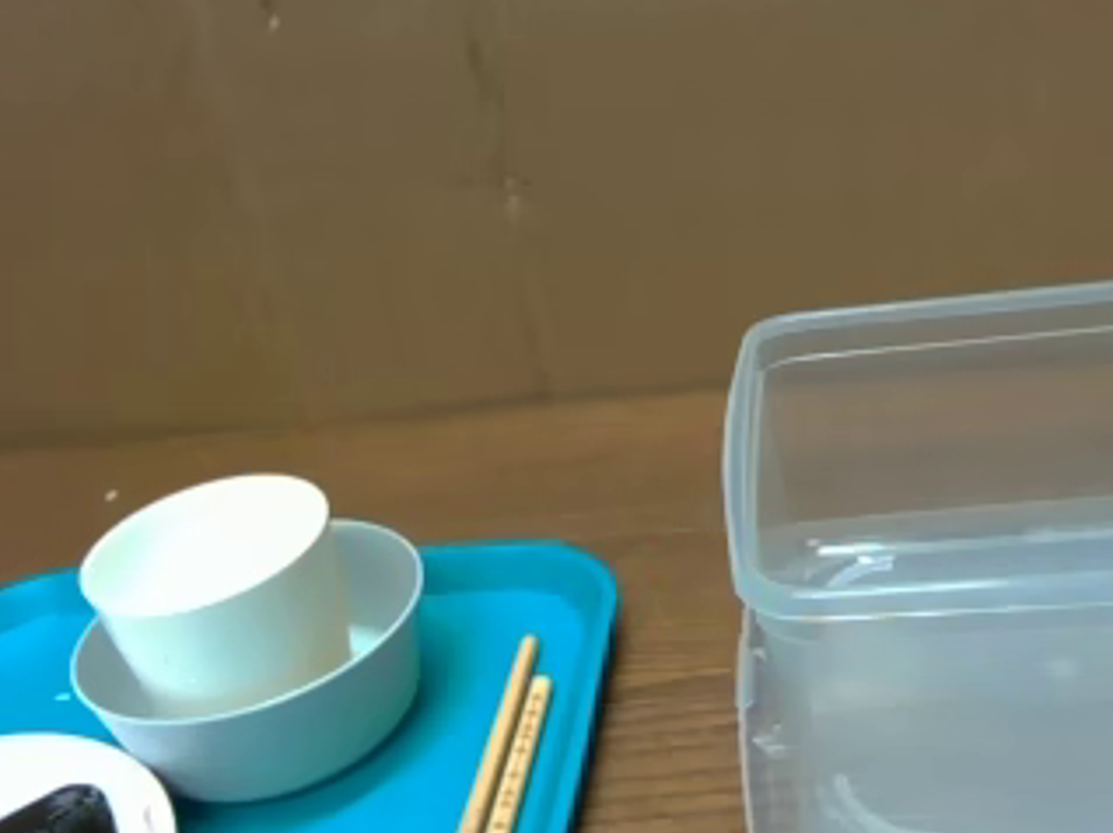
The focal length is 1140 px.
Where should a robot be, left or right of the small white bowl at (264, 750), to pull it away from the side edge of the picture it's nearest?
Right.
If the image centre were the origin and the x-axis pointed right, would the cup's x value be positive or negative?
Negative.
